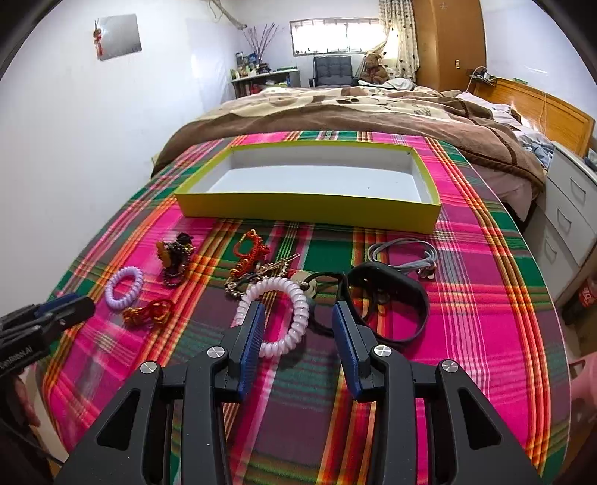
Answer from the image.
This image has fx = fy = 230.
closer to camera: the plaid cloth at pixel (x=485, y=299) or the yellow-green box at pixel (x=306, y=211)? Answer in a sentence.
The plaid cloth is in front.

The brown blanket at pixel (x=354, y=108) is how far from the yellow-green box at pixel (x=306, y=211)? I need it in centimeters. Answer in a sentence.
The distance is about 84.7 centimetres.

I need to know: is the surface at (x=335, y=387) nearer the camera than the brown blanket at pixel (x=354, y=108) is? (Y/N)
Y

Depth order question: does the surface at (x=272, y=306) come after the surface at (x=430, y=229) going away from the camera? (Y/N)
N

